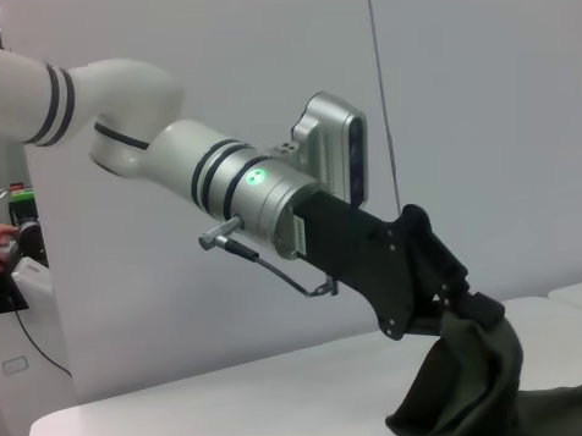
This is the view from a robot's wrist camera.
The camera sees the spot at pixel [378, 176] at a depth of 884 millimeters.
The camera sees the spot at pixel [82, 335] at a depth of 821 millimeters.
Along the camera's viewing axis, the spot at pixel [294, 379] is 763 millimeters out.
